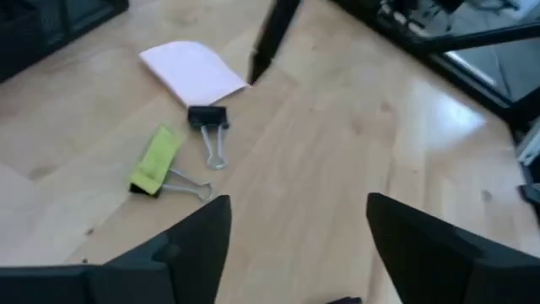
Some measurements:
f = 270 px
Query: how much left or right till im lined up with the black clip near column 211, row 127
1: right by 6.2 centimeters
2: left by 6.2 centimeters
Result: 2
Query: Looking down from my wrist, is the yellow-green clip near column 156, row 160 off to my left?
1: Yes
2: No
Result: 1
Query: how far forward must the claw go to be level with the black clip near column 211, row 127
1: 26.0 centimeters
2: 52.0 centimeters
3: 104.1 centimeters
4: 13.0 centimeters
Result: 4
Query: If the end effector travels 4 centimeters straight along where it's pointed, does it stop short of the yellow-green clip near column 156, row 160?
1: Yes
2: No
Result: 1
